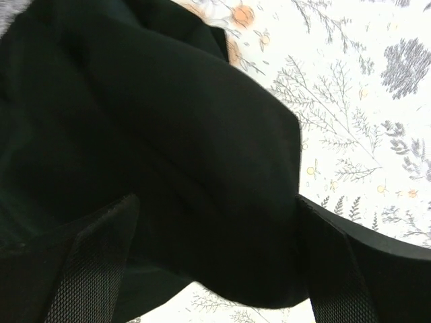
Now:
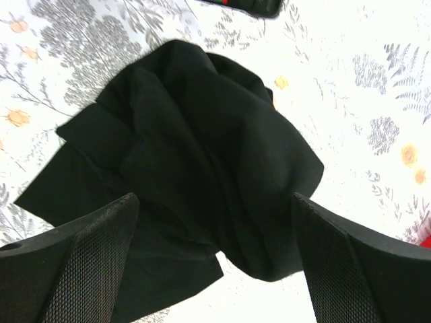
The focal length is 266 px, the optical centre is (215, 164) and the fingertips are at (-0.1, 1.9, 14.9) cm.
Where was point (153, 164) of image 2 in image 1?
[53, 163]
